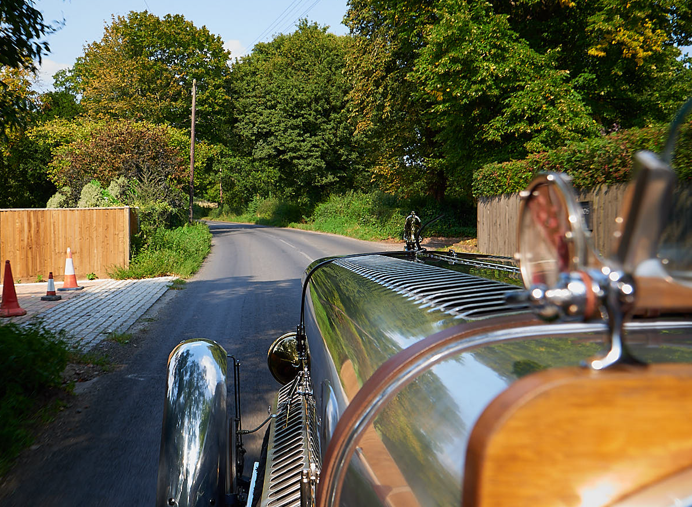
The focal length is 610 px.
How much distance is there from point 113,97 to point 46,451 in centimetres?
3884

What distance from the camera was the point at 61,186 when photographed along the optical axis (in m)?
26.6

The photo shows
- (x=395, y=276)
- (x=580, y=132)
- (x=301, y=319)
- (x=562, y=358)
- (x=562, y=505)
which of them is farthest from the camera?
(x=580, y=132)

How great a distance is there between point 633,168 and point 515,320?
37 centimetres

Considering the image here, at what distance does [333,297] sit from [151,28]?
143ft

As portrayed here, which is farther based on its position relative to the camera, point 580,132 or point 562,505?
point 580,132

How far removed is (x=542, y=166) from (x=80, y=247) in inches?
480

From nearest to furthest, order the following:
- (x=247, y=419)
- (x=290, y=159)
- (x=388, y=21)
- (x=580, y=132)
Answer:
(x=247, y=419) → (x=580, y=132) → (x=388, y=21) → (x=290, y=159)

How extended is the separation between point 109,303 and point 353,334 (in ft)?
34.6

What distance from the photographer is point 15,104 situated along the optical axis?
18.9 feet

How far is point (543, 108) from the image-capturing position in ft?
55.1

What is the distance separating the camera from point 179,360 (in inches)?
116

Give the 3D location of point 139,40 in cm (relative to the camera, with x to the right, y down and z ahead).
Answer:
(-1384, -1418, 4102)

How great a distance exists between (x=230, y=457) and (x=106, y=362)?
458cm

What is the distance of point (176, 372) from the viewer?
2.85 meters

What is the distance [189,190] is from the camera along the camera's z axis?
39681mm

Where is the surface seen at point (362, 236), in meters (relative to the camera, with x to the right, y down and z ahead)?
(0.86, -0.87, 32.73)

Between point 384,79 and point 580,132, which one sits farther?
point 384,79

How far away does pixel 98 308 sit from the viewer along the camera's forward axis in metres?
10.7

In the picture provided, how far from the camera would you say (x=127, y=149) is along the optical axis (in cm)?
2310

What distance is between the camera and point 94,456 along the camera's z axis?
426 cm

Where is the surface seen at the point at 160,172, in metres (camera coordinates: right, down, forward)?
(-7.16, -3.13, 23.50)

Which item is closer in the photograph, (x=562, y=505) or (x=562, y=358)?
(x=562, y=505)
